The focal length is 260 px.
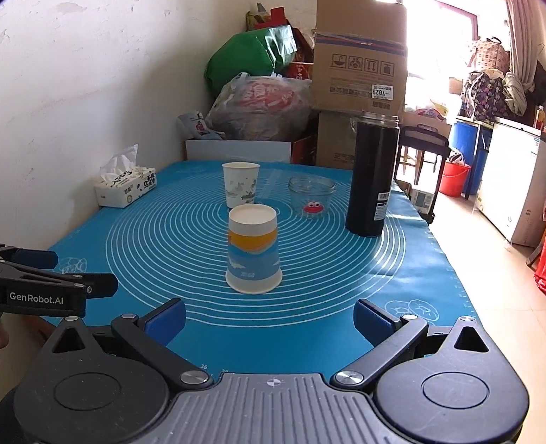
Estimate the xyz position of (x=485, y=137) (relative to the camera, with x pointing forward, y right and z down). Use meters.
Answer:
(1.656, 1.843, -0.778)

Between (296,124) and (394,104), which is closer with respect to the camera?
(394,104)

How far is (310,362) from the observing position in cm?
20.9

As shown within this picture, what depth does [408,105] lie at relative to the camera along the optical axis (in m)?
0.731

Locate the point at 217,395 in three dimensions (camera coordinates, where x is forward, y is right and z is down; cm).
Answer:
(4.8, -1.2, 3.8)

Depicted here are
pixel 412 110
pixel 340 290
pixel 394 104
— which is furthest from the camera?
pixel 412 110

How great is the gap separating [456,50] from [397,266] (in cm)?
304.5

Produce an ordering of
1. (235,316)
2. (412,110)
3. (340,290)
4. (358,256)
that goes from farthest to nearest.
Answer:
(412,110) > (358,256) > (340,290) > (235,316)

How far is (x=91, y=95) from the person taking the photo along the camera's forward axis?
0.416 meters

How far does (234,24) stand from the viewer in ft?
3.476

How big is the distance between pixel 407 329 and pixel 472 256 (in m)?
1.560

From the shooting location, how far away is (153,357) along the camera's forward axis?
0.061m

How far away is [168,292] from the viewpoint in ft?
0.941

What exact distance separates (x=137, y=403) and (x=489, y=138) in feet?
8.540

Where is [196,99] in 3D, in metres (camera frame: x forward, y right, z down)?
(0.880, -0.284, -0.460)

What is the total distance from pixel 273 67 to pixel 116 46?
21.34 inches

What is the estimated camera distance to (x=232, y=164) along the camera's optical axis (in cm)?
48.9

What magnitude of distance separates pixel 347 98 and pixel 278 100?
24.0 centimetres

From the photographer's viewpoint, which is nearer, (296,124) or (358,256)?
(358,256)

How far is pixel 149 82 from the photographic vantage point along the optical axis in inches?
23.79

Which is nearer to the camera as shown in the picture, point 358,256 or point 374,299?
point 374,299

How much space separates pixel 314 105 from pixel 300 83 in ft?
0.674

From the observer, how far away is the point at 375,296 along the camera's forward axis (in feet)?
0.930
